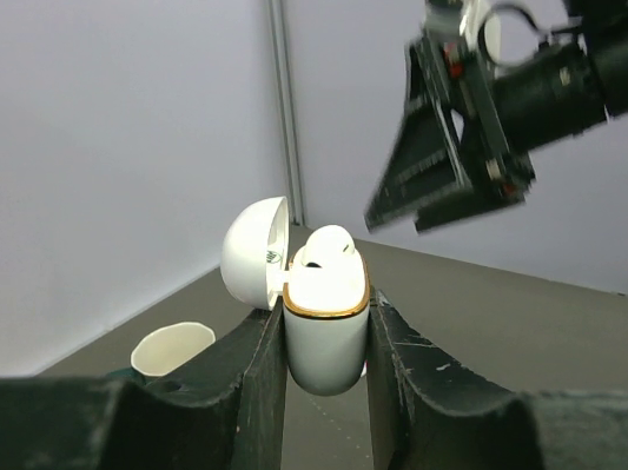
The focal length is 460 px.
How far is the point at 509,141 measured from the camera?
0.280 m

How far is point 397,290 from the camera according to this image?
734mm

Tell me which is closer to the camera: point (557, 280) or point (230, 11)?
point (557, 280)

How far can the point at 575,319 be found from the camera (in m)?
0.622

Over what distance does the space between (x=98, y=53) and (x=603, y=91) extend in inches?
25.10

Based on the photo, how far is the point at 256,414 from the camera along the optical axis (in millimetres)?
79

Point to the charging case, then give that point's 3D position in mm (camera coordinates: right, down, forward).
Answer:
(326, 337), at (3, 25, 111)

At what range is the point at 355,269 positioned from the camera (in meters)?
0.126

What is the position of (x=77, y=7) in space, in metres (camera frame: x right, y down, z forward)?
(-0.315, -0.303, 0.618)

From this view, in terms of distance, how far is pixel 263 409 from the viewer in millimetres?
86

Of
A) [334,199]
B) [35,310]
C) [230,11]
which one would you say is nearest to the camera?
[35,310]

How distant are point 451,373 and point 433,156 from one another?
21.8 centimetres

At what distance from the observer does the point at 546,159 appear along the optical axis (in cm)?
71.9

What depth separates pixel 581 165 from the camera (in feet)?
2.271

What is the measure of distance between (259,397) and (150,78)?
2.415ft

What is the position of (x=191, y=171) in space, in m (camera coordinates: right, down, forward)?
(-0.215, -0.111, 0.814)

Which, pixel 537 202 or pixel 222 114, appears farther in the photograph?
pixel 222 114

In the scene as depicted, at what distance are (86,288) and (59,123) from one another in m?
0.241
